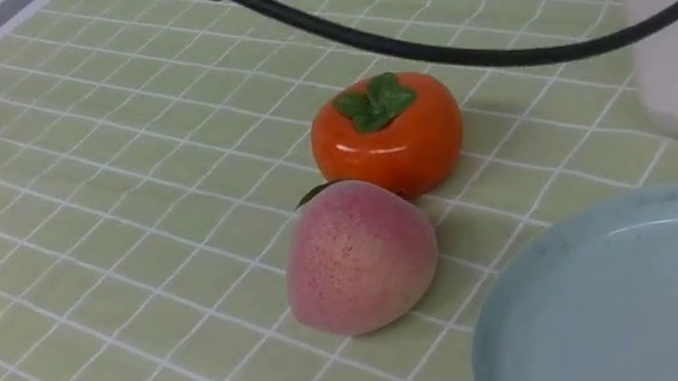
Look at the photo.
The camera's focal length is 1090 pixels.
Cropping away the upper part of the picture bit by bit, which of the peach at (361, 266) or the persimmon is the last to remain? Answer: the peach
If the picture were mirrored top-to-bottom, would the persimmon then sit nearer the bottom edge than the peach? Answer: yes
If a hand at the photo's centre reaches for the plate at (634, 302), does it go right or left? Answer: right
